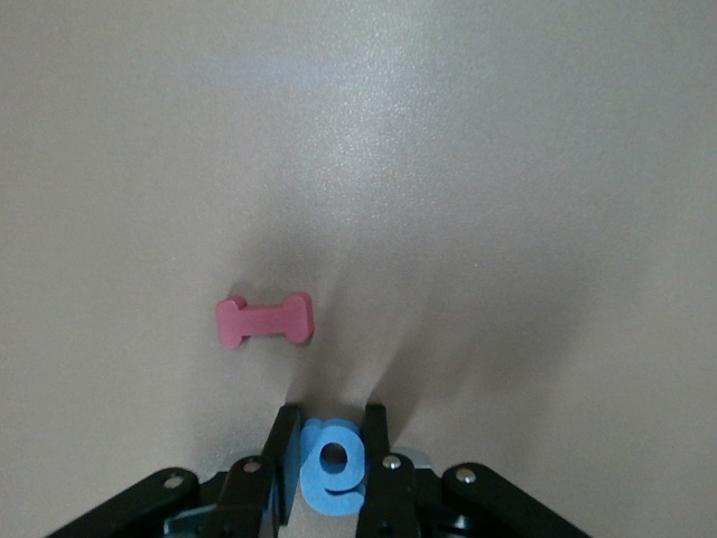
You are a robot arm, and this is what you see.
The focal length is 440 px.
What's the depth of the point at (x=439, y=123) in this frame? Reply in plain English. Maybe 14.4 centimeters.
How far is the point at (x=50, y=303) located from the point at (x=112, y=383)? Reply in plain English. About 3.8 centimeters.
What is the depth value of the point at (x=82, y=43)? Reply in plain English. Roughly 15.0 centimeters from the viewpoint.
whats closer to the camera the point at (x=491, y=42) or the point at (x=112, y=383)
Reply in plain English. The point at (x=491, y=42).
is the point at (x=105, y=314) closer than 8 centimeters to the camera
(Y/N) N.
